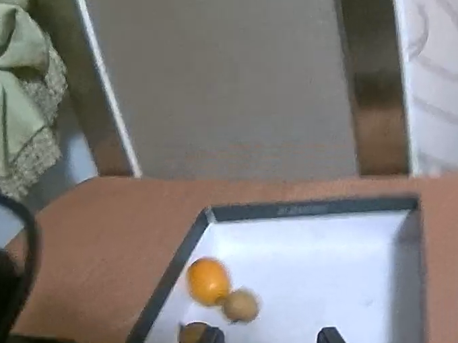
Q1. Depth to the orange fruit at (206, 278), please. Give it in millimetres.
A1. Roughly 350 mm.

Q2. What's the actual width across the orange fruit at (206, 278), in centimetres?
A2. Maybe 3.4 cm.

